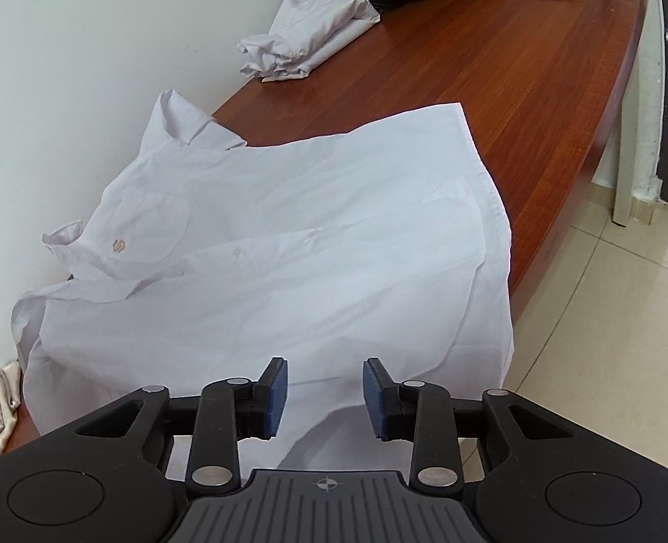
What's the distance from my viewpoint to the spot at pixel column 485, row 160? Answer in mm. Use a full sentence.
The spot at pixel column 485, row 160 lies at roughly 315 mm from the camera.
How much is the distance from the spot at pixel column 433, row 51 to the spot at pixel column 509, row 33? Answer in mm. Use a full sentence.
The distance from the spot at pixel column 433, row 51 to the spot at pixel column 509, row 33 is 114 mm.
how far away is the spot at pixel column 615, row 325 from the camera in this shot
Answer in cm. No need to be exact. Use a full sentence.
In this image, the depth of the spot at pixel column 615, row 325 is roughly 80 cm.
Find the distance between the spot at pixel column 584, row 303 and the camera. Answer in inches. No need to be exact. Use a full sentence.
The spot at pixel column 584, row 303 appears at a camera distance of 34 in.
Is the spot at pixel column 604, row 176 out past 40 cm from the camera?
yes
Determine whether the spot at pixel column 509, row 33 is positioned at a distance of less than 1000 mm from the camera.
yes
